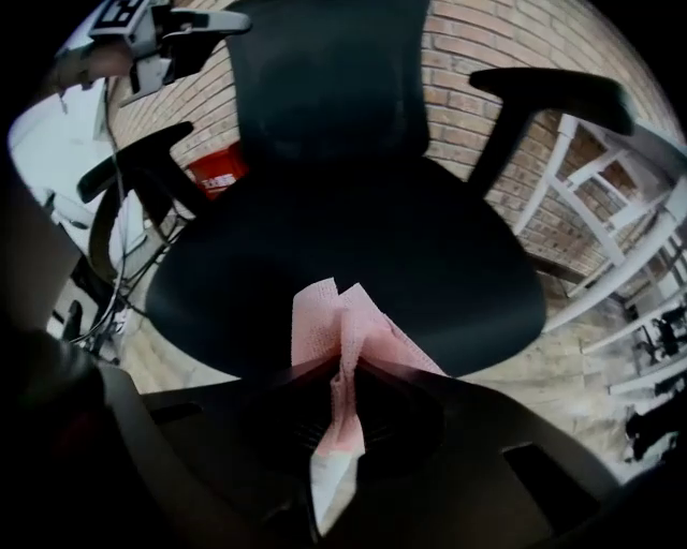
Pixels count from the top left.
**How much more remote from the camera is pixel column 230, row 160 than pixel column 391, row 371? Measure in cm.**
33.8 cm.

**Which one is more distant from the lens: pixel column 218, row 167 or pixel column 329, row 153?**
Pixel column 218, row 167.

**depth from camera for pixel column 239, row 171
Measure in cm.**
45.2 cm.

